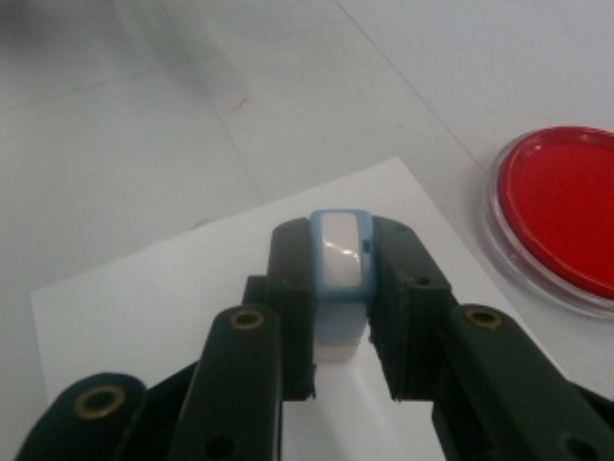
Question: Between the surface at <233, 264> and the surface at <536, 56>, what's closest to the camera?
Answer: surface at <233, 264>

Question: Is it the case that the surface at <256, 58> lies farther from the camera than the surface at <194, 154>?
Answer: yes

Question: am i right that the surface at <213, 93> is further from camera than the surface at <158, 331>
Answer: yes

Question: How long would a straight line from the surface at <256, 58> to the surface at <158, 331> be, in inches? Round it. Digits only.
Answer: 6

